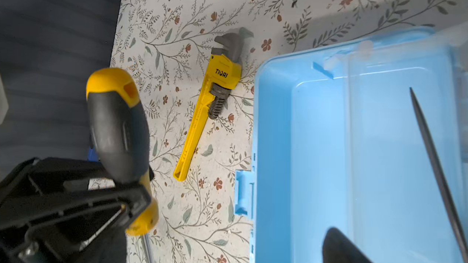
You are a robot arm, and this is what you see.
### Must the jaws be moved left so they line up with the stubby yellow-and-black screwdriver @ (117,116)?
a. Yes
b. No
a

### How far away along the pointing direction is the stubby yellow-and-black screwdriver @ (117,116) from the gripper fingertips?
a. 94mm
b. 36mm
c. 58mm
c

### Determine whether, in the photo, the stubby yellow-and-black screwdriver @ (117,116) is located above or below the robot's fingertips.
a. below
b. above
b

